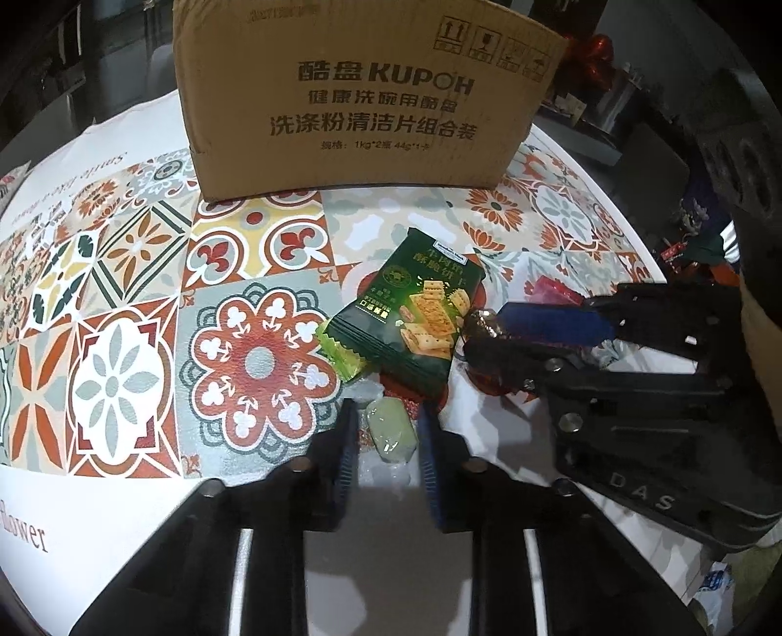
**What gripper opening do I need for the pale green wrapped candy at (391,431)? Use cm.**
about 1.8 centimeters

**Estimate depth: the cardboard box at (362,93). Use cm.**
about 13.0 centimeters

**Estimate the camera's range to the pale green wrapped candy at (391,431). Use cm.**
about 11.9 centimeters

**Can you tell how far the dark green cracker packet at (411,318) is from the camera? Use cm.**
about 12.7 centimeters

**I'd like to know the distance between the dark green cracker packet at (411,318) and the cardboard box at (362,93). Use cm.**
about 13.1 centimeters

